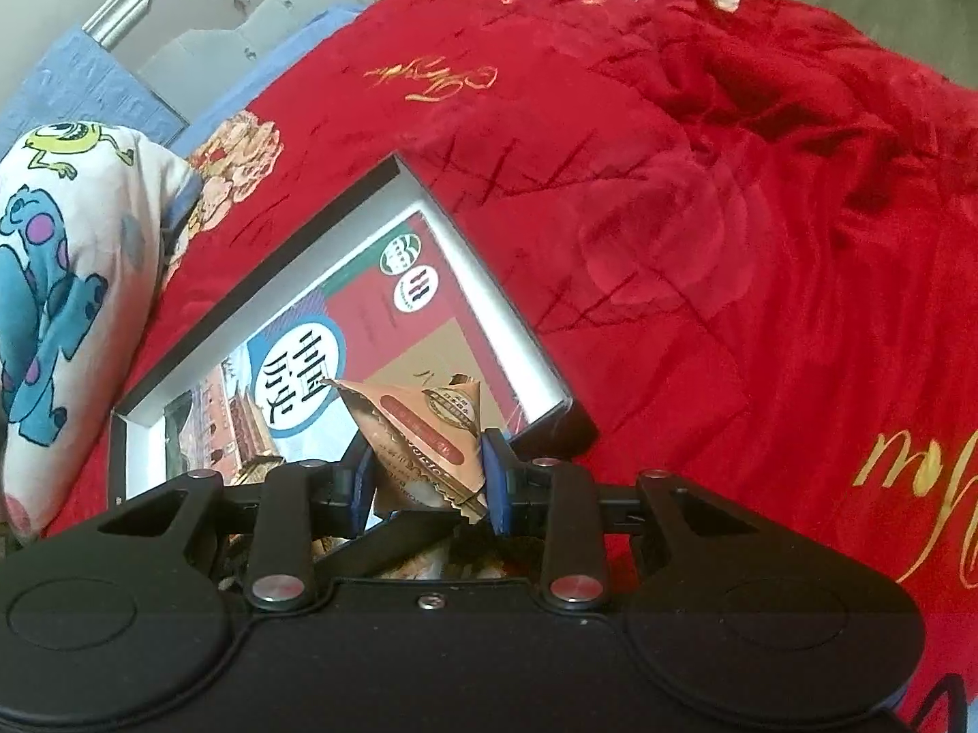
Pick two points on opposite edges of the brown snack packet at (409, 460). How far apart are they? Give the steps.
True size ≈ 3.2 cm
Edges: (406, 387), (412, 507)
Size in pixels = √((412 − 406)² + (507 − 387)²) = 120 px
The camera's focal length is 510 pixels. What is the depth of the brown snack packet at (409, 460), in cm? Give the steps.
Distance from the camera = focal length × true size / size in pixels = 510 × 3.2 / 120 = 13.6 cm
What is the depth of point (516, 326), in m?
0.24
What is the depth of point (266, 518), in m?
0.07
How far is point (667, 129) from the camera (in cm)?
25.7
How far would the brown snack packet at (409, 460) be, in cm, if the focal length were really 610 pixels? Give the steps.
Distance from the camera = focal length × true size / size in pixels = 610 × 3.2 / 120 = 16.3 cm
